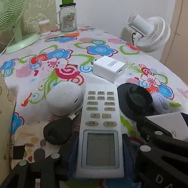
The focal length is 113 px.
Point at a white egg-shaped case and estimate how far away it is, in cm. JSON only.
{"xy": [65, 98], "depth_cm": 13.8}
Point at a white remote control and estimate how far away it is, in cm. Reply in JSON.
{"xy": [100, 106], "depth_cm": 13.1}
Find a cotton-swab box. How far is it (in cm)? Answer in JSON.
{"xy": [44, 26], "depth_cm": 37.4}
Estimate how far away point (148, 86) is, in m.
0.185
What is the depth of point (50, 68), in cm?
21.2
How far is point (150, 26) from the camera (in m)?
0.510
